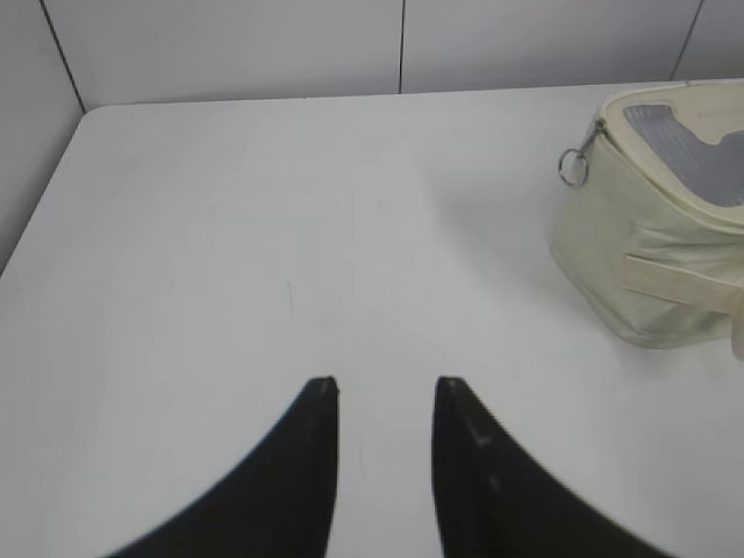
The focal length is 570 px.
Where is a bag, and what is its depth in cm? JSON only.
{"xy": [649, 231], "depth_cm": 36.6}
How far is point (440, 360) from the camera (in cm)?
42.1
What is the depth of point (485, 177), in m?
0.579
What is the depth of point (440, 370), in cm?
41.5
